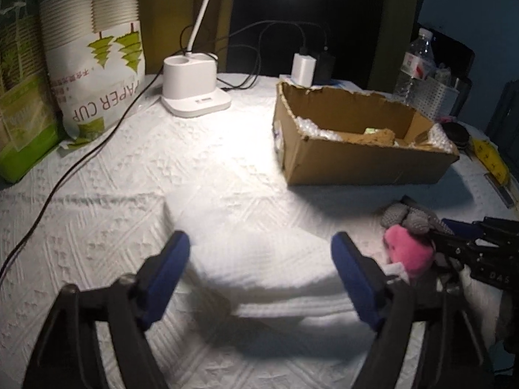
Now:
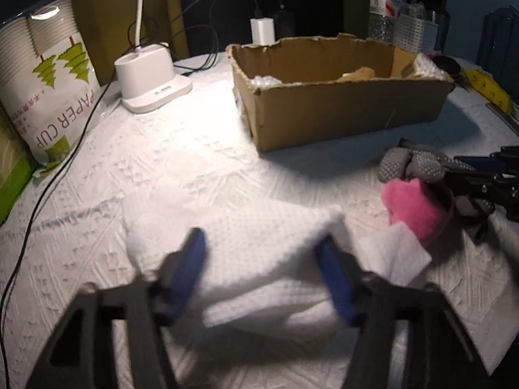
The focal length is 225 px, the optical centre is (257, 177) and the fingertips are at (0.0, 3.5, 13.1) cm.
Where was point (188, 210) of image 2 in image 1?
[225, 221]
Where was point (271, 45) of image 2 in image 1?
[313, 89]
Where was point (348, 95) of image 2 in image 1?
[371, 155]
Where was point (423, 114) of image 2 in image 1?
[426, 177]
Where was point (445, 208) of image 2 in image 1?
[429, 256]
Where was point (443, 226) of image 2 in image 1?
[426, 271]
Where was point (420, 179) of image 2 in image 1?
[410, 230]
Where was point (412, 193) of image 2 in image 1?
[408, 239]
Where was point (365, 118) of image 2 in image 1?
[379, 174]
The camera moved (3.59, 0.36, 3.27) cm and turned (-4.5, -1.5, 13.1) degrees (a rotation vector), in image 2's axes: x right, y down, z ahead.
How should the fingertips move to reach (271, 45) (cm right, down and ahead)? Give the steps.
In image 1: (313, 89)
Lens distortion: too large to triangulate
Depth ≈ 23.7 cm
Right of the camera ≈ 1.6 cm
Down from the camera ≈ -15.8 cm
From the fingertips = (right, down, depth) - fingertips = (1.6, -15.8, 23.7) - (0.0, 3.5, 13.1) = (1.6, -19.3, 10.6) cm
Between the fingers? no
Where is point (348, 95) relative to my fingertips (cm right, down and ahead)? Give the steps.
In image 1: (371, 155)
Lens distortion: too large to triangulate
Depth ≈ 16.5 cm
Right of the camera ≈ 7.4 cm
Down from the camera ≈ -6.7 cm
From the fingertips = (right, down, depth) - fingertips = (7.4, -6.7, 16.5) - (0.0, 3.5, 13.1) = (7.4, -10.2, 3.4) cm
Between the fingers? no
